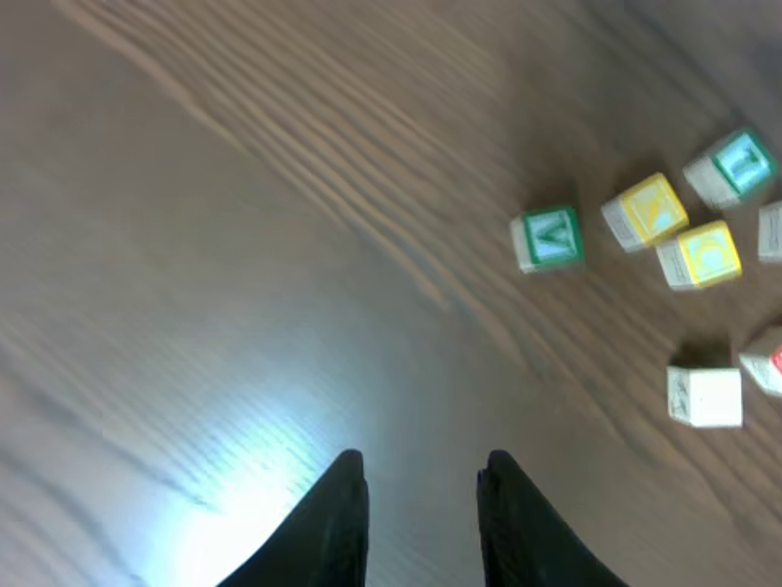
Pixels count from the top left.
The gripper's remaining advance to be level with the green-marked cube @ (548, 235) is 8.3 in.
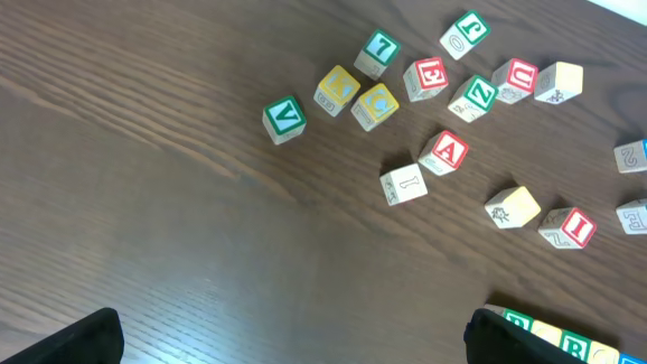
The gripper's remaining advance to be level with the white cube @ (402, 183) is 9.4 in.
